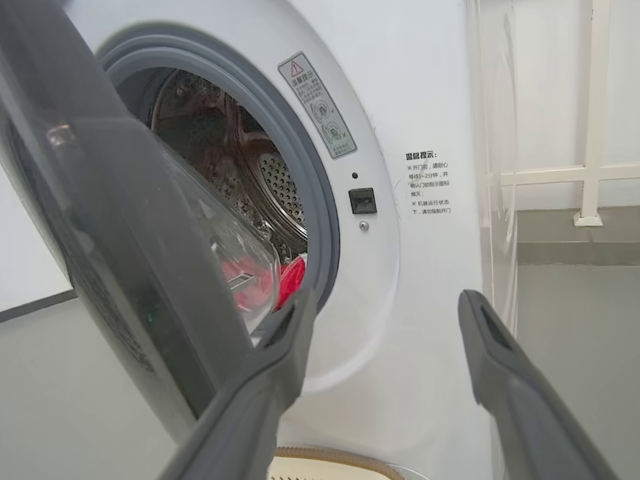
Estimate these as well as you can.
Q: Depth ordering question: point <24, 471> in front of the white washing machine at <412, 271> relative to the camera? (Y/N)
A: N
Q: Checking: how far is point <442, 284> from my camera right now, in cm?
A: Its depth is about 28.3 centimeters.
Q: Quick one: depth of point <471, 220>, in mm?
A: That's 252 millimeters.
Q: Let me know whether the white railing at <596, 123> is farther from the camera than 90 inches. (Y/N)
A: N
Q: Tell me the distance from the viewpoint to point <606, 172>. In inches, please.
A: Around 37.7 inches.
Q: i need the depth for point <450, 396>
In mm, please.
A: Approximately 329 millimeters.
